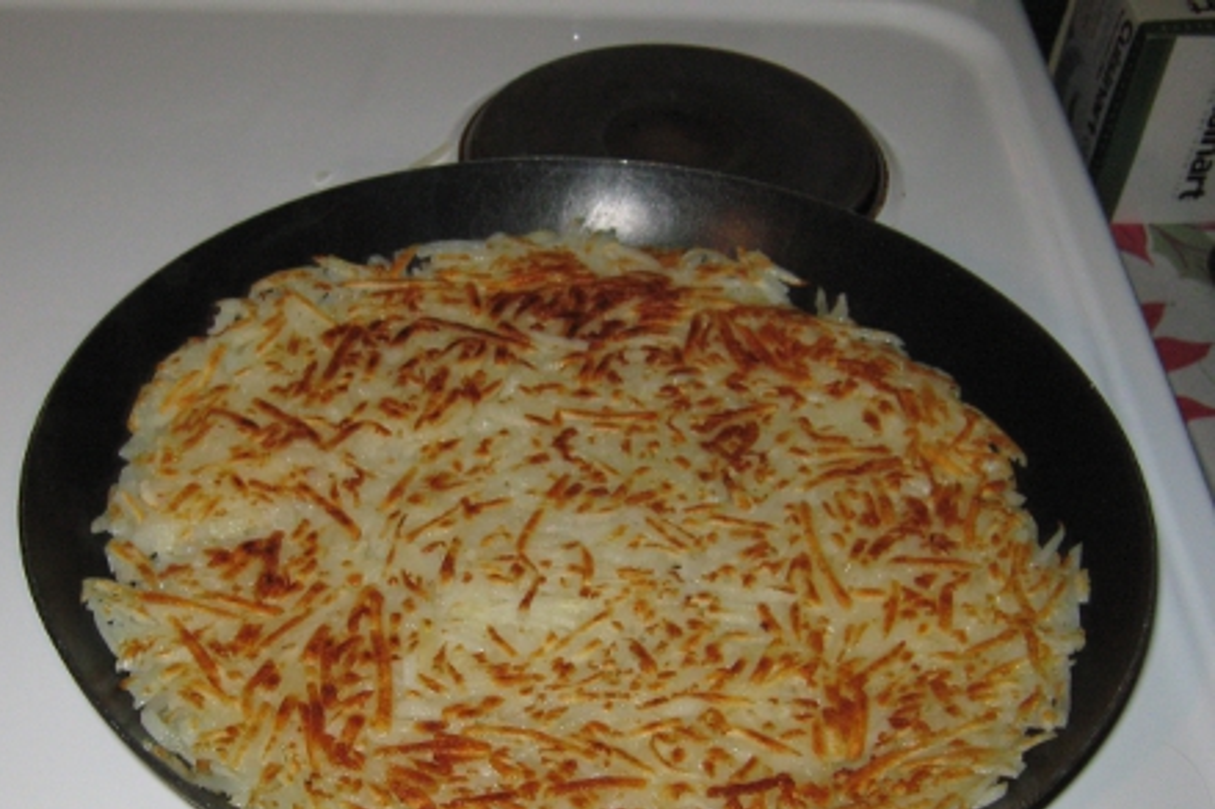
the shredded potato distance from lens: 497 mm
